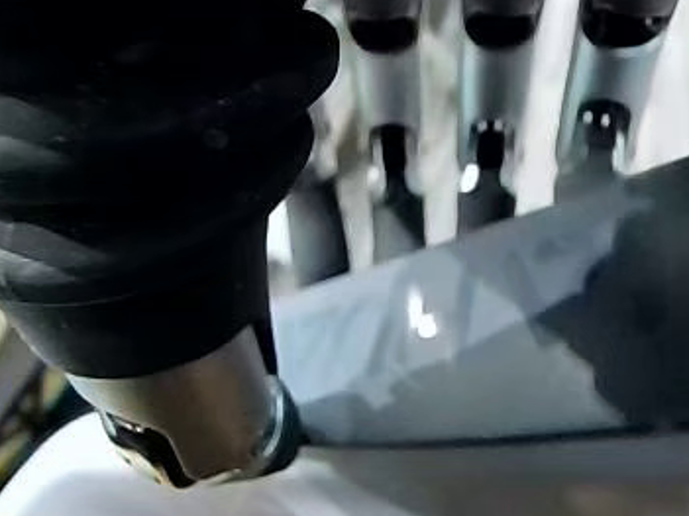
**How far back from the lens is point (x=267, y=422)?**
8.7 cm.

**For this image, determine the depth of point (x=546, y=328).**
It's roughly 9.4 cm from the lens.

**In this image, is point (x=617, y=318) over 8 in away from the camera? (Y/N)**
N

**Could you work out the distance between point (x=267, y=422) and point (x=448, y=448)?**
They're about 3.2 cm apart.

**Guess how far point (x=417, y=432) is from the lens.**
Close to 10.4 cm.

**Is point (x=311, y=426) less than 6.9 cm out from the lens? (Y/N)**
N

